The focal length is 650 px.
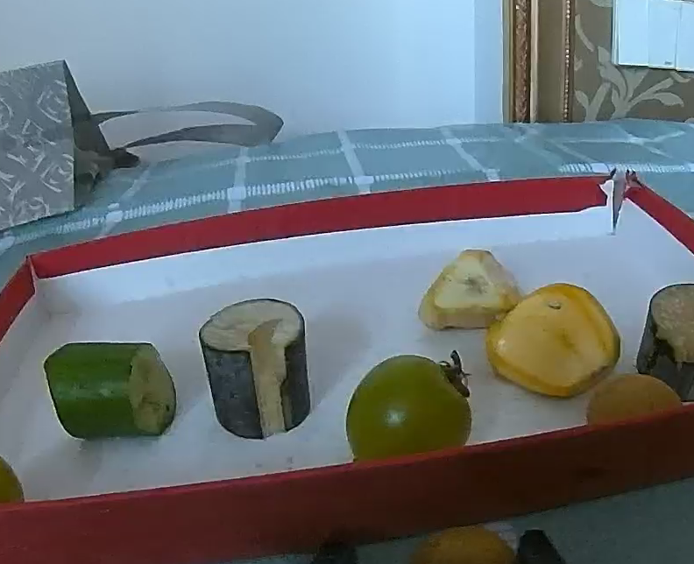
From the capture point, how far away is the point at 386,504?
6.38 inches

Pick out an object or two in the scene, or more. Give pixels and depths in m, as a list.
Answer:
- red tray (356, 504): 0.160 m

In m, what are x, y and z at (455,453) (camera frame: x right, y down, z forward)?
(0.026, 0.042, 0.156)

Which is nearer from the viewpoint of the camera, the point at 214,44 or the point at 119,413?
the point at 119,413

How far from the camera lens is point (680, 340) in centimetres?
19.9

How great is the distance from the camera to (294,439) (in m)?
0.215

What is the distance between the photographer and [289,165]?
0.526m

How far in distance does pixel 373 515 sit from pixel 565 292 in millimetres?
116

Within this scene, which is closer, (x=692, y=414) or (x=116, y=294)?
(x=692, y=414)

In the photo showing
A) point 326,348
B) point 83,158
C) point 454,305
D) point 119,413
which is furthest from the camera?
point 83,158

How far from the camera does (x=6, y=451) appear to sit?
0.221m

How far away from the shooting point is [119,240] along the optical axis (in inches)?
12.70

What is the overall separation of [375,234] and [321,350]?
0.299 feet

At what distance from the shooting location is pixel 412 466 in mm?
156

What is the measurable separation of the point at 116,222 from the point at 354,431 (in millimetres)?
328

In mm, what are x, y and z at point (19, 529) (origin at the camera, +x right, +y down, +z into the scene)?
(-89, 61, 151)

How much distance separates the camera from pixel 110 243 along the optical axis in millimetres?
322

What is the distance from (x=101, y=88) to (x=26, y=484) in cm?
63.3
